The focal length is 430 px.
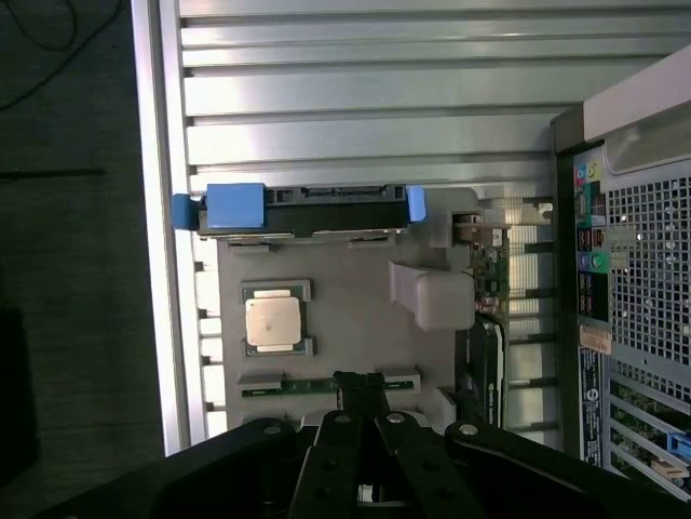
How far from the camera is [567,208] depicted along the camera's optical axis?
0.350m

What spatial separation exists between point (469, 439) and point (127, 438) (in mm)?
1358

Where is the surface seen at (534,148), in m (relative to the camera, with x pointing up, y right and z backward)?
(0.101, 0.165, -0.367)

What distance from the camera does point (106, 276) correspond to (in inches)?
46.48

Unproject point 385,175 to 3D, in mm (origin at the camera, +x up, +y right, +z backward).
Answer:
(76, 35, -362)

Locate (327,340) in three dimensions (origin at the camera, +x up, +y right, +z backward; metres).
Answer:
(-0.062, -0.014, -0.352)

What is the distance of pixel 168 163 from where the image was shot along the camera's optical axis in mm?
354

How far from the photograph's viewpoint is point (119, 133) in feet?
3.820

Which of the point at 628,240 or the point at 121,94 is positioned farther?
the point at 121,94

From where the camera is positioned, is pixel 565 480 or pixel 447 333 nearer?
pixel 565 480

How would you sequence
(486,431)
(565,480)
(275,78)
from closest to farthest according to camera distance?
(565,480) < (486,431) < (275,78)

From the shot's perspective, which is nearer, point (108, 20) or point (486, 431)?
point (486, 431)

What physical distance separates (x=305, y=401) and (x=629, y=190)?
0.953 ft

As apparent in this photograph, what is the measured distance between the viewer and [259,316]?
33.6 centimetres

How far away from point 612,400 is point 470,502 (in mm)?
345

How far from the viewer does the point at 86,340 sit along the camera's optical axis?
3.898 ft

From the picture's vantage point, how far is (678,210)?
0.249 metres

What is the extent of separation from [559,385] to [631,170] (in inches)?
7.51

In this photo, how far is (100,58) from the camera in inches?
45.60

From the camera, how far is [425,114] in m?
0.363

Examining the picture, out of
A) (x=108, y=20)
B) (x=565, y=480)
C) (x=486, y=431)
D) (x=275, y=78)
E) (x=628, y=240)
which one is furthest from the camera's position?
(x=108, y=20)

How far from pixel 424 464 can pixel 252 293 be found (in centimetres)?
26.8

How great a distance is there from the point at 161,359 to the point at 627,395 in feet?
1.221
